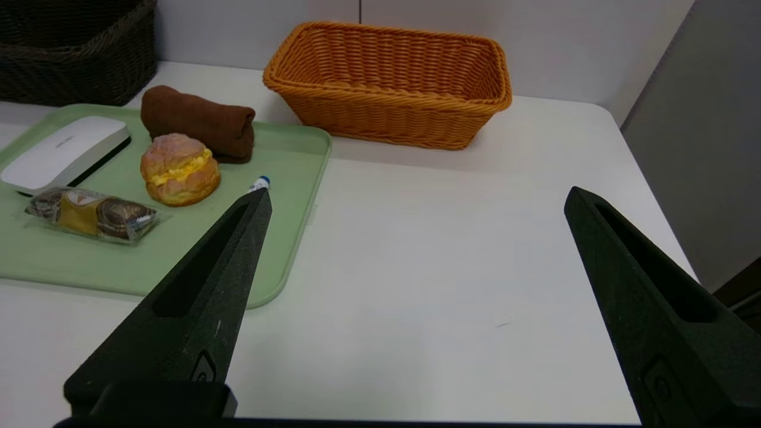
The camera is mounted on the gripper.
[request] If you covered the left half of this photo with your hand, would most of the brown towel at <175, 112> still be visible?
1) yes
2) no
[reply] 2) no
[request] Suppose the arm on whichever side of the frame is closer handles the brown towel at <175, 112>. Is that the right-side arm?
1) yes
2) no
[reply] 2) no
